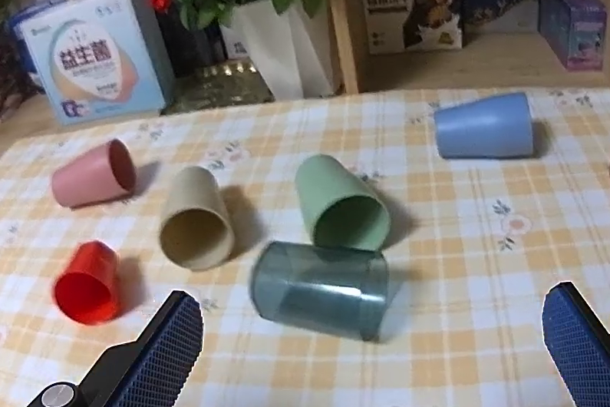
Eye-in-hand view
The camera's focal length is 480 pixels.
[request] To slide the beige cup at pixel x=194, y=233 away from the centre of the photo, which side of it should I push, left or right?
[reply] Right
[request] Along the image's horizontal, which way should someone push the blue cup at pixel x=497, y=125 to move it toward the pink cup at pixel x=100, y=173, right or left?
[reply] Left
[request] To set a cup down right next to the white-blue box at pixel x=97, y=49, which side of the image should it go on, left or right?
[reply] Left
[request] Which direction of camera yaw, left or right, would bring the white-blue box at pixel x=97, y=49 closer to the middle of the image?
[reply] Left
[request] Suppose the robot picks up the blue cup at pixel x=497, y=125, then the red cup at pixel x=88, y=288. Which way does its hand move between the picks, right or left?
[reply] Left
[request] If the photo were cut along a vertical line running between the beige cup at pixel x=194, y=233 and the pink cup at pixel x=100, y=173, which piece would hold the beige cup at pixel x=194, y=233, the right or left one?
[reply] Right
